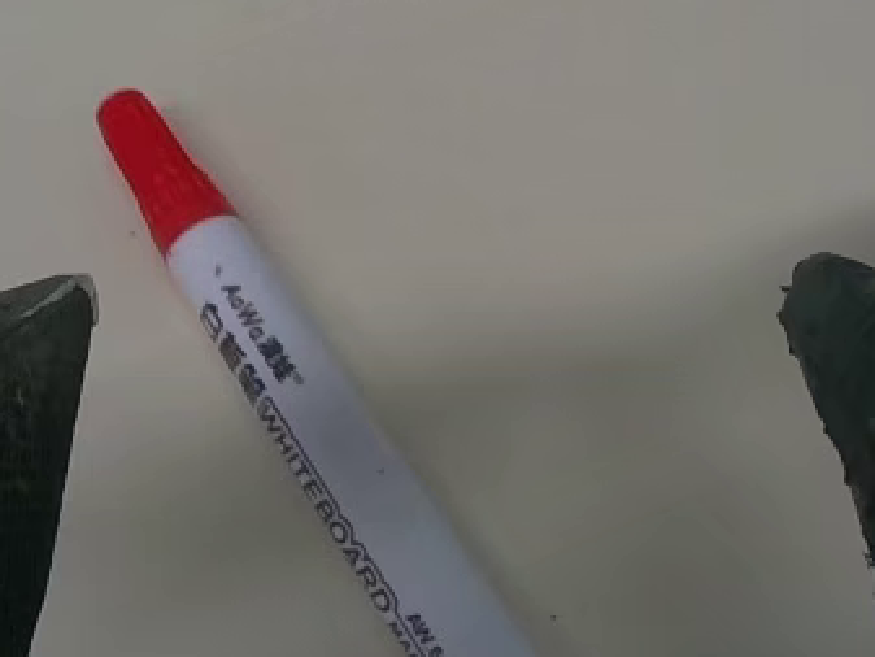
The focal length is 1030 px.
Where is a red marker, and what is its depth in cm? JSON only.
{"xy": [336, 494], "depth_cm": 13.7}
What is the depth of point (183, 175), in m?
0.166
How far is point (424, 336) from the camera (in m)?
0.159
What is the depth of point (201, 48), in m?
0.193
